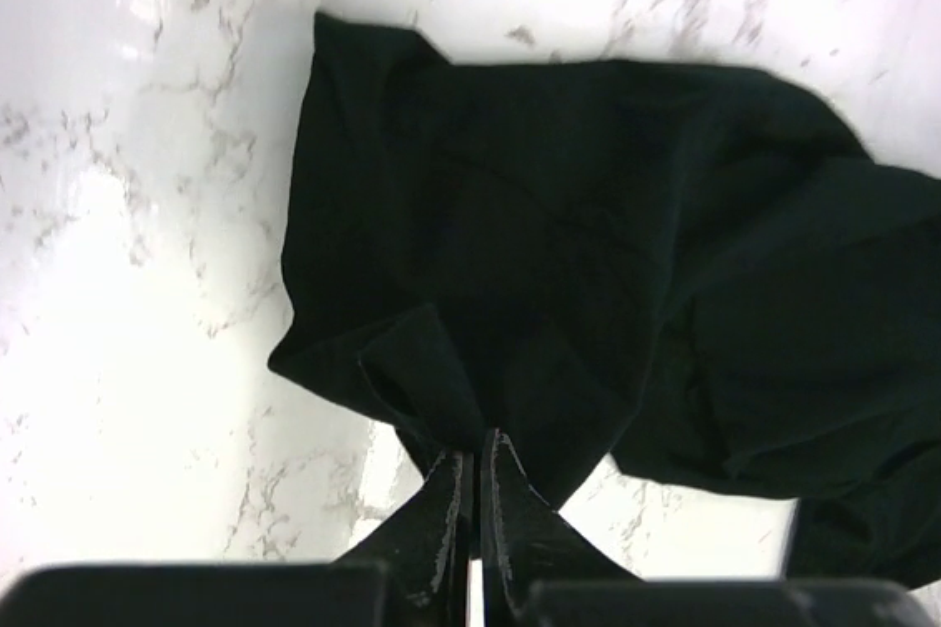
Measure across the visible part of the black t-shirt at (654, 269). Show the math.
Actual size ≈ 21.4 cm
Edge pixels: (625, 473), (684, 63)
Size in pixels = √((684 − 625)² + (473 − 63)²) = 414 px
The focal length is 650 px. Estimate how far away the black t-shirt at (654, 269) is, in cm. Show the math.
Distance = focal length × actual size ÷ size in pixels = 650 × 21.4 ÷ 414 = 33.6 cm
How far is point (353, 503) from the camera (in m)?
0.311
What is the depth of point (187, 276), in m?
0.261
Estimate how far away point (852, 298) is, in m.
0.373
